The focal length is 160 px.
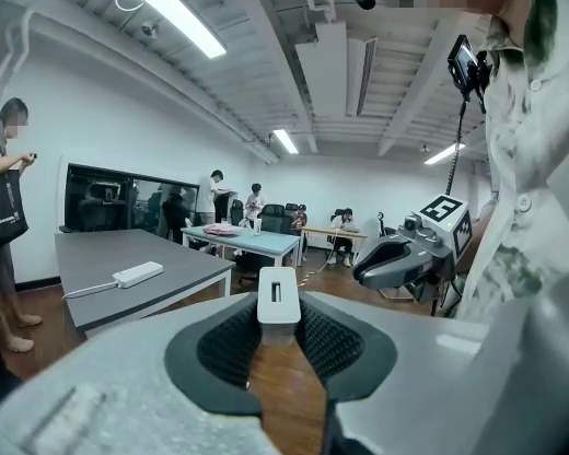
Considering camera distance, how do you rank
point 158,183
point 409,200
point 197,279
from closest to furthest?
point 197,279 < point 158,183 < point 409,200

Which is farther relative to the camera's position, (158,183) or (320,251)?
(320,251)

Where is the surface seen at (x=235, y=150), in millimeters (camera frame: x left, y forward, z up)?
(1096, 3409, 1756)

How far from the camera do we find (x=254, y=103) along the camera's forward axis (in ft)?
7.409

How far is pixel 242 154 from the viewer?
3682 mm

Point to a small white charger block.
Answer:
(279,298)

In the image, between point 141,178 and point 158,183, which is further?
point 158,183

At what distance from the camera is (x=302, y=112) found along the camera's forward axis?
2.031 m

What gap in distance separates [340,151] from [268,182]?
1.974 m

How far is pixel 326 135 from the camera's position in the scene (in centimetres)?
325.8

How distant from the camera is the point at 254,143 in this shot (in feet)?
9.454

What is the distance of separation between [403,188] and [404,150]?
2.995 ft

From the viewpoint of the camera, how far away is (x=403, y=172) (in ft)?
10.781

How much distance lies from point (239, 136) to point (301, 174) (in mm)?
1876

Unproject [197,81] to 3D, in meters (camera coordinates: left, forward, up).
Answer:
(1.207, 1.639, 2.066)

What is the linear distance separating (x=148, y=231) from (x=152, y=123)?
1511mm

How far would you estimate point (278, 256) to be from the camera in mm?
1239

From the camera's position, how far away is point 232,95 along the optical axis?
2.038 meters
